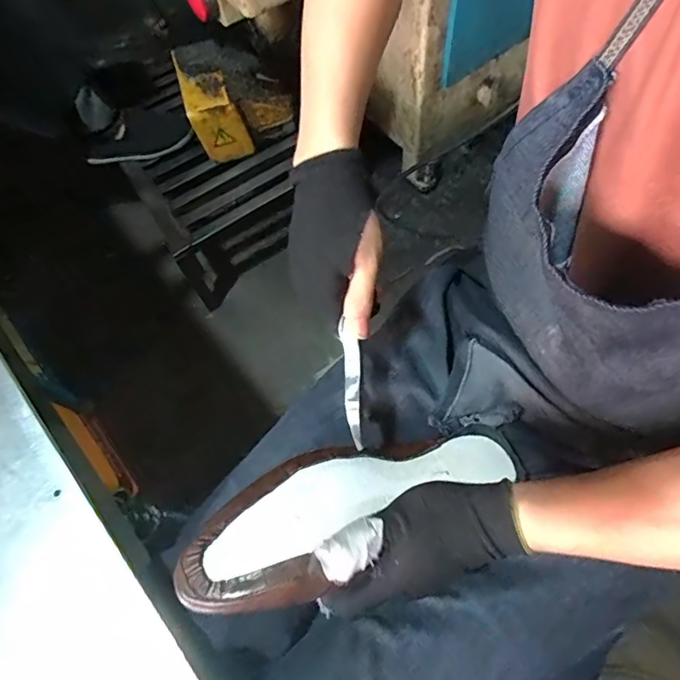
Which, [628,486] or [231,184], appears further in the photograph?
[231,184]

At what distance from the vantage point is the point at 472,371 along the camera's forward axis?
16.66 inches

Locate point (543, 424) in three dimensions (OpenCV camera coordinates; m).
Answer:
(0.180, 0.074, 0.419)

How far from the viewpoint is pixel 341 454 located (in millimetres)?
390

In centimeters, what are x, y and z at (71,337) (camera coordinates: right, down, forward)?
(-62.1, -0.8, 114.6)

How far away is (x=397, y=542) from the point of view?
332mm

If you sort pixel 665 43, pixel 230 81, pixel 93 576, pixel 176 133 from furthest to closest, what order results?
pixel 176 133 → pixel 230 81 → pixel 93 576 → pixel 665 43

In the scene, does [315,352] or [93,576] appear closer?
[93,576]

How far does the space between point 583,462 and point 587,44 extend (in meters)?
0.32

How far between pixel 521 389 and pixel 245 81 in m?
0.95

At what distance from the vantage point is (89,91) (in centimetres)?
106.6

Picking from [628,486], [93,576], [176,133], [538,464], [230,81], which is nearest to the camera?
[628,486]

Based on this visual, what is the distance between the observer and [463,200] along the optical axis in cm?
131.9

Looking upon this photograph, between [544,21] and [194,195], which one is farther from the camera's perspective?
[194,195]

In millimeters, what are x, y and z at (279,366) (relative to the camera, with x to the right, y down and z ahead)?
(-150, 66, 1227)

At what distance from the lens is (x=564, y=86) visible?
0.826ft

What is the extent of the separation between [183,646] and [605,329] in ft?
1.21

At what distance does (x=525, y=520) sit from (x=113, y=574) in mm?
307

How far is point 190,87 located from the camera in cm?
103.4

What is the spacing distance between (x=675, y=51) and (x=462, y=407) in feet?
0.96

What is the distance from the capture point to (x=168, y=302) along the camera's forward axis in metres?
1.25

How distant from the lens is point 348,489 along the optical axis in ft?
1.21

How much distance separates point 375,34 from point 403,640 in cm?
45.1
